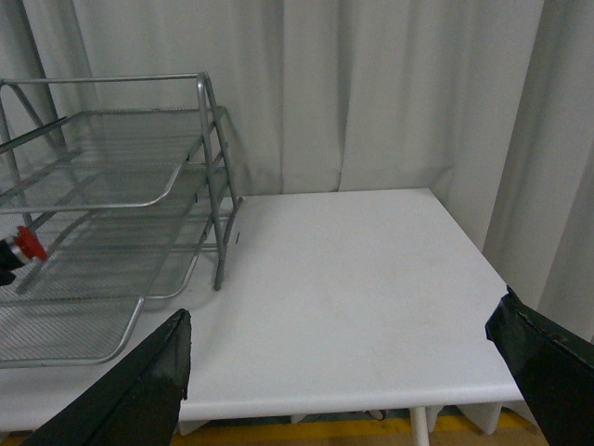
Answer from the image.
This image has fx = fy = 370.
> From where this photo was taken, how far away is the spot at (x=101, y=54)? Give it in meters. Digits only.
0.602
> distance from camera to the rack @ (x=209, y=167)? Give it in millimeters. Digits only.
516
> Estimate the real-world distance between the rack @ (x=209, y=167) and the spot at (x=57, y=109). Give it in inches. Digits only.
13.2
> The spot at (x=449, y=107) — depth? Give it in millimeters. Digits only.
695
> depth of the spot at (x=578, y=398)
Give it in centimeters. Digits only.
7.3
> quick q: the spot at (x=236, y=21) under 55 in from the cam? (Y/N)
Y
